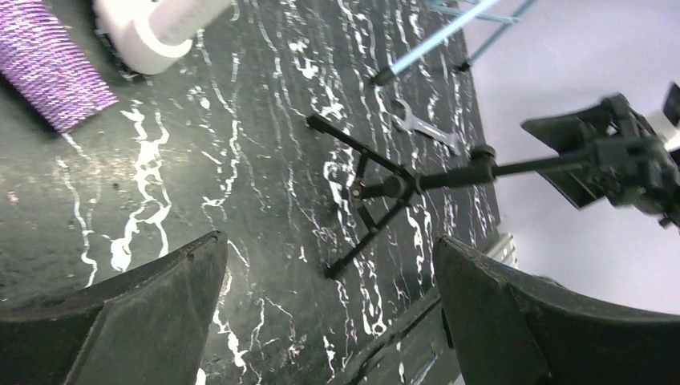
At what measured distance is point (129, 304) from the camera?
0.255 feet

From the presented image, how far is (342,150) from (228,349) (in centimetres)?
23.7

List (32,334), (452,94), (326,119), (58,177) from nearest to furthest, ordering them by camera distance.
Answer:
(32,334), (58,177), (326,119), (452,94)

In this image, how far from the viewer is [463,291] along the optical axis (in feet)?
0.37

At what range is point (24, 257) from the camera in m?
0.19

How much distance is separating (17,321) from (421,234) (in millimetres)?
501

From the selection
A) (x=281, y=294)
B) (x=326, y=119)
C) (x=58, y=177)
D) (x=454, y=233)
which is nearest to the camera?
(x=58, y=177)

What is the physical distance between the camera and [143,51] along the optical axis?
0.21 metres

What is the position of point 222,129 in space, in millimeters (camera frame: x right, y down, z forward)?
(-93, -56, 291)

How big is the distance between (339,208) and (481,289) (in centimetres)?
29.1

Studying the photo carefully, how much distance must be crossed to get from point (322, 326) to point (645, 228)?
685 mm

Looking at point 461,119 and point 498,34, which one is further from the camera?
point 461,119

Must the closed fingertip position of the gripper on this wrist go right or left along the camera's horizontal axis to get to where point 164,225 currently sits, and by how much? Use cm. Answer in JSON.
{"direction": "left", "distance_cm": 11.9}

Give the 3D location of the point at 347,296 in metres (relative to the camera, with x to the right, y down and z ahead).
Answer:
(0.015, 0.111, 0.382)

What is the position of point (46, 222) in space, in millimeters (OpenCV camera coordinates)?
(-167, 15, 199)

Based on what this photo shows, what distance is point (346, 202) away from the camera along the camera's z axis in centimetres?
39.7

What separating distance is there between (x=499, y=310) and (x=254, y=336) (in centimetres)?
24.7

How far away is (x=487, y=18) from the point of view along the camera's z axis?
0.57 m

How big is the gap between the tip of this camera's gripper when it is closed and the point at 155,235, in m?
0.15

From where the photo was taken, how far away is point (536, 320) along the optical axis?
0.07 meters

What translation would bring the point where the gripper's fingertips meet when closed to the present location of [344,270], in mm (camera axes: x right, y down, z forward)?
(13, 60, 209)

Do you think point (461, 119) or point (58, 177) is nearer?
point (58, 177)

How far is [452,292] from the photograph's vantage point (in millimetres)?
122

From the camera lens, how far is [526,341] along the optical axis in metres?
0.08

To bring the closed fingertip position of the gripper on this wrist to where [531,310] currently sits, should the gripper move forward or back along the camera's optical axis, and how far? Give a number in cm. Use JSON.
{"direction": "back", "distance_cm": 7.5}

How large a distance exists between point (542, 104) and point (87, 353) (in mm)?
846

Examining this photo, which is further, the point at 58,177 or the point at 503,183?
the point at 503,183
